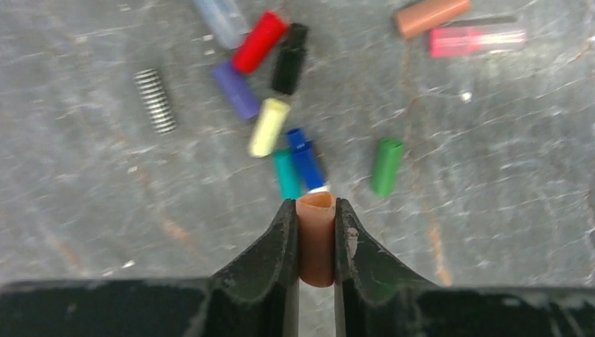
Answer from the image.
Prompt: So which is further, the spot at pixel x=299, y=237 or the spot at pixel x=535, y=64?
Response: spot at pixel x=535, y=64

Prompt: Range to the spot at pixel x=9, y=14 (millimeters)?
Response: 214

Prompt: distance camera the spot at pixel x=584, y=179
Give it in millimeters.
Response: 190

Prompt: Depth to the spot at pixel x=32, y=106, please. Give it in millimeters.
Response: 240

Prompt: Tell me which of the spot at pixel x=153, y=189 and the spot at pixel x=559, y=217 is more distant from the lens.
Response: spot at pixel x=153, y=189

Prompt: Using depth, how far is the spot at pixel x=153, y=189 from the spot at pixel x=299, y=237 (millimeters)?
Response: 163

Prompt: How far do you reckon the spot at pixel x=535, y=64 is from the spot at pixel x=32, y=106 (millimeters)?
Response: 279

